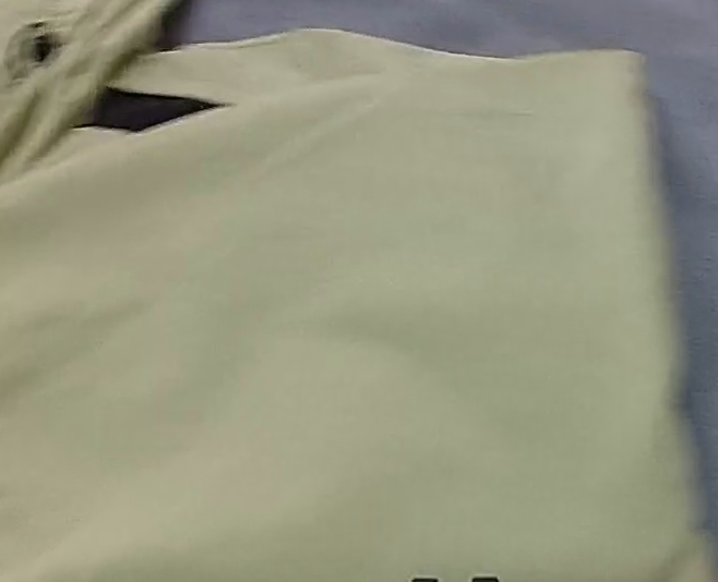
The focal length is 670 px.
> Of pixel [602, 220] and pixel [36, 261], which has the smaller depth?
Pixel [602, 220], it seems.
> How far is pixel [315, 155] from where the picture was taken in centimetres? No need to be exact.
Depth: 23 cm.
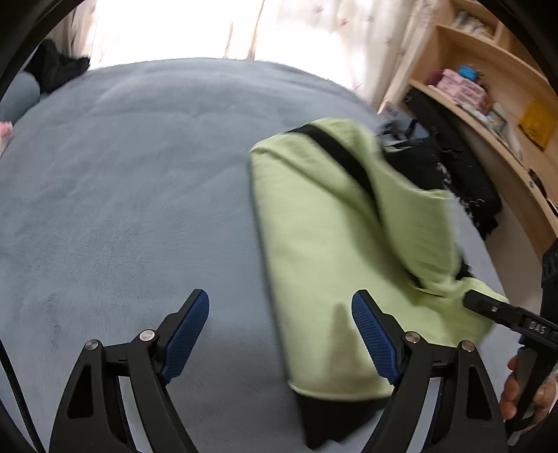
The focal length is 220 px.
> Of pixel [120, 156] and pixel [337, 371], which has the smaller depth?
Pixel [337, 371], it seems.
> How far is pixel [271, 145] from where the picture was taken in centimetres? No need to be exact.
Depth: 24 cm.
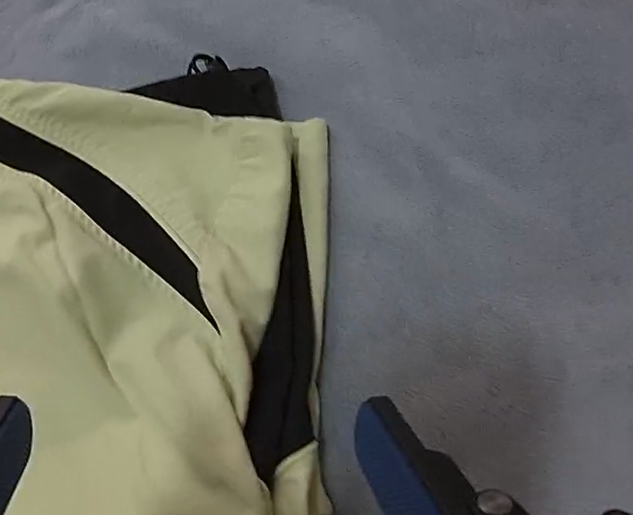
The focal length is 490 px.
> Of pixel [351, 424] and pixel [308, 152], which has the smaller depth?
Pixel [351, 424], it seems.
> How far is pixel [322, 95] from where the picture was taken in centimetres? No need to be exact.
Depth: 28 cm.
